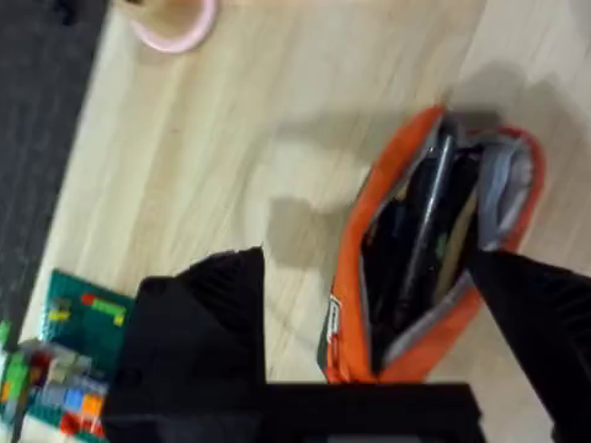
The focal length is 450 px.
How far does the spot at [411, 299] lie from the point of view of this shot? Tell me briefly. The depth is 32.3cm.
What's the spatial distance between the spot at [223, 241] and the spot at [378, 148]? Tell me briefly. Around 15.6cm.
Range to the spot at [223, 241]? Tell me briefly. Close to 40.1cm.
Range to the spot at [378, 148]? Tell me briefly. 36.9cm.
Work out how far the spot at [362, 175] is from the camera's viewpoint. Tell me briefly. I'd say 37.3cm.
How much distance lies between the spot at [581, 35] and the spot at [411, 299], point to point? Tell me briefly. I'd say 22.4cm.
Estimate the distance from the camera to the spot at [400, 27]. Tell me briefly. Approximately 36.0cm.
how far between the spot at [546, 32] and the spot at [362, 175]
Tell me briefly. It's about 16.4cm.
